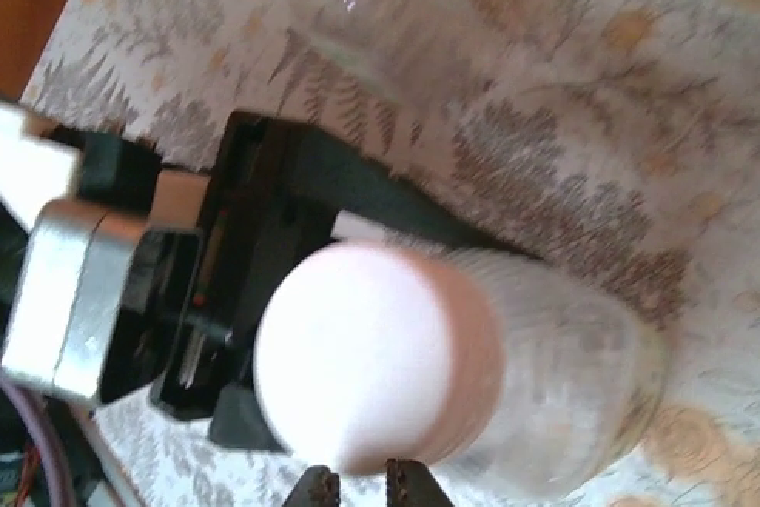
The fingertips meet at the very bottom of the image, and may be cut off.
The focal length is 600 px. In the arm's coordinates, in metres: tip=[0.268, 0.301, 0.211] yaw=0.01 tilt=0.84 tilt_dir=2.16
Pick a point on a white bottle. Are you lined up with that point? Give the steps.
White bottle: pixel (477, 362)
Going straight down, the gripper lands at: (599, 440)
Offset right in the picture ≈ 0.016 m (measured in the arm's xy plane; from this camera angle, the point appears left of the landing spot)
Offset up in the picture ≈ 0.021 m
Picture right, in the arm's axes = (cos(yaw), sin(yaw)) = (cos(0.01), sin(0.01)) = (1.000, 0.010)
Picture up, in the arm's axes = (-sin(yaw), cos(yaw)) = (-0.010, 1.000)
Move = offset right · picture right + offset up · picture up = 0.016 · (1.000, 0.010) + 0.021 · (-0.010, 1.000) = (0.016, 0.021) m
Goal = tip + move = (0.268, 0.301) + (0.016, 0.021) = (0.284, 0.322) m
Distance to move = √(0.016² + 0.021²) = 0.026 m
Lined up (within 0.02 m)? 0.026 ≥ 0.02, so no
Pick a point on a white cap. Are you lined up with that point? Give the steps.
White cap: pixel (376, 362)
Going straight down, the gripper lands at: (599, 440)
Offset right in the picture ≈ 0.004 m
Offset up in the picture ≈ 0.020 m
Picture right, in the arm's axes = (cos(yaw), sin(yaw)) = (cos(0.01), sin(0.01)) = (1.000, 0.010)
Picture up, in the arm's axes = (-sin(yaw), cos(yaw)) = (-0.010, 1.000)
Move = offset right · picture right + offset up · picture up = 0.004 · (1.000, 0.010) + 0.020 · (-0.010, 1.000) = (0.004, 0.020) m
Goal = tip + move = (0.268, 0.301) + (0.004, 0.020) = (0.272, 0.321) m
Distance to move = √(0.004² + 0.020²) = 0.02040 m
Lined up (within 0.02 m)? 0.02040 ≥ 0.02, so no
